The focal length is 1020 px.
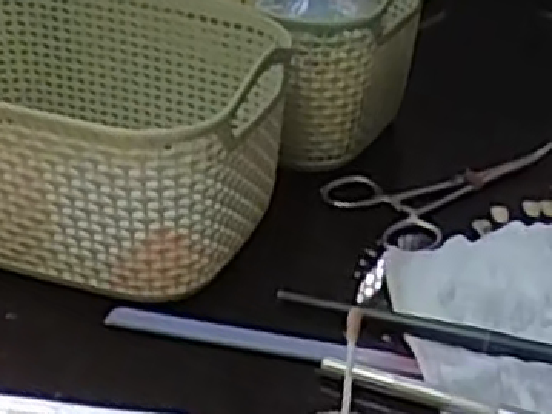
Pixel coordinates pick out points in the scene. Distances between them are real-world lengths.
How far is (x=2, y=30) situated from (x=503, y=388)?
0.282 metres

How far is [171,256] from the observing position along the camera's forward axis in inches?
15.24

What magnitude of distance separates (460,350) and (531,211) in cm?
10.6

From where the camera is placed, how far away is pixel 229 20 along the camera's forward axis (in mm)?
449

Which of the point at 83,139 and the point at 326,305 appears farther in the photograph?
the point at 326,305

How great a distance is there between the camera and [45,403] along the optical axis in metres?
0.324

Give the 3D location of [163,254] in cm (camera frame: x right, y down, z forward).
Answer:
(-4.1, 1.8, 38.6)

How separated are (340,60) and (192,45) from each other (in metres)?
0.066

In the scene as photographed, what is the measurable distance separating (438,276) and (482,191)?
0.250 feet

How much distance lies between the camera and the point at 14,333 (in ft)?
1.308

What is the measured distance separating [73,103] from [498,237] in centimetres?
20.8

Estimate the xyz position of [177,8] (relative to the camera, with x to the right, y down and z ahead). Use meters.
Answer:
(-0.042, -0.087, 0.458)

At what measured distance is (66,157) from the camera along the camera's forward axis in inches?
14.46

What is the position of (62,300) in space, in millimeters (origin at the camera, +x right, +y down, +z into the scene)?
(-83, 37, 408)

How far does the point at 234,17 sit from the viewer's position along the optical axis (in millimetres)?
446

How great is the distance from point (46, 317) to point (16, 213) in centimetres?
4.2

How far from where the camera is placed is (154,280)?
0.393 meters

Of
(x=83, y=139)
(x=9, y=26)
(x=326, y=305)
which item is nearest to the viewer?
(x=83, y=139)

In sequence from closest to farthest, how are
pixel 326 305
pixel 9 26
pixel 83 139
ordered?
pixel 83 139
pixel 326 305
pixel 9 26

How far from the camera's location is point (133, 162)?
14.23 inches

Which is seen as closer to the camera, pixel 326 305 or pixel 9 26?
pixel 326 305

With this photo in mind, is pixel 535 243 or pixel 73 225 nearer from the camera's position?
pixel 73 225

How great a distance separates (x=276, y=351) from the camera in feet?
1.258
